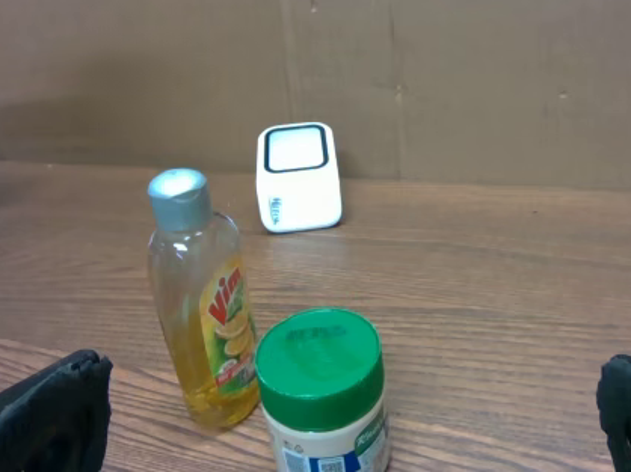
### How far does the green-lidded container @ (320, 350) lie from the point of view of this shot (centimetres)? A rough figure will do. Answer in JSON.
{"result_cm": 25}

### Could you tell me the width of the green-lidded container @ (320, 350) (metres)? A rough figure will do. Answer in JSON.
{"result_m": 0.06}

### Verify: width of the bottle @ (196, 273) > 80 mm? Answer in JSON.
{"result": false}

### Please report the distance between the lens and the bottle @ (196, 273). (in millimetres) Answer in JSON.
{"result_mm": 271}

